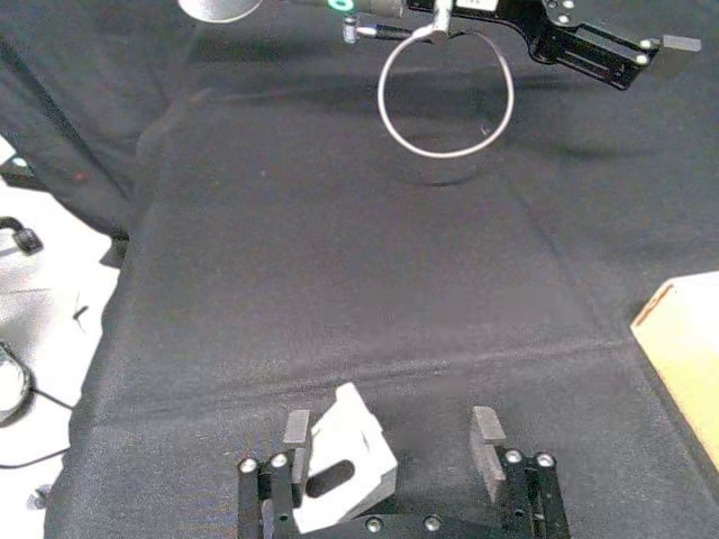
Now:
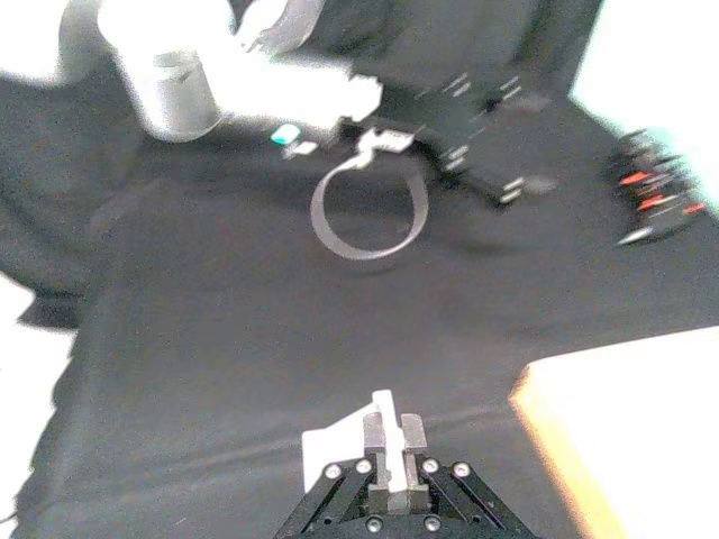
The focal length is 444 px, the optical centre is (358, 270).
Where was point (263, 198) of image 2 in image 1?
[319, 105]
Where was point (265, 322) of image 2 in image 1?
[323, 238]
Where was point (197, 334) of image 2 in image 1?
[245, 251]
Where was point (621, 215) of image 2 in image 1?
out of view
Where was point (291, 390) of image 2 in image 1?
[353, 313]
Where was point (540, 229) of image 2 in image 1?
[662, 129]
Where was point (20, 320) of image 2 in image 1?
[101, 263]
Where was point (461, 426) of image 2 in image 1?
[565, 360]
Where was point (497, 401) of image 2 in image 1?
[616, 330]
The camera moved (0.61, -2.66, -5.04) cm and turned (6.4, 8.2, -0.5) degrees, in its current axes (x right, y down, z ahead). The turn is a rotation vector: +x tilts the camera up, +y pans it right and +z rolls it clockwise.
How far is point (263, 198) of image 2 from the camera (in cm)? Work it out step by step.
In image 1: (319, 105)
Lens distortion: small
Without the rotation = (319, 105) rotated by (-6.4, -8.2, 0.5) degrees = (257, 156)
Disparity in y = 156 − 198 = -42 px
Pixels from centre = 156 − 270 = -114 px
Depth = (focal length × move down − pixels from centre × move ahead) ÷ disparity = (444 × (-2.66) − (-114) × (-5.04)) ÷ (-42) = (-1181.04 − 574.56) ÷ (-42) = -1755.6 ÷ (-42) = 41.8 cm
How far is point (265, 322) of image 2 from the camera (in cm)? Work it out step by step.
In image 1: (323, 238)
Lens distortion: small
Without the rotation = (323, 238) rotated by (-6.4, -8.2, 0.5) degrees = (258, 287)
Disparity in y = 287 − 322 = -35 px
Pixels from centre = 287 − 270 = 17 px
Depth = (focal length × move down − pixels from centre × move ahead) ÷ disparity = (444 × (-2.66) − 17 × (-5.04)) ÷ (-35) = (-1181.04 − (-85.68)) ÷ (-35) = -1095.36 ÷ (-35) = 31.3 cm
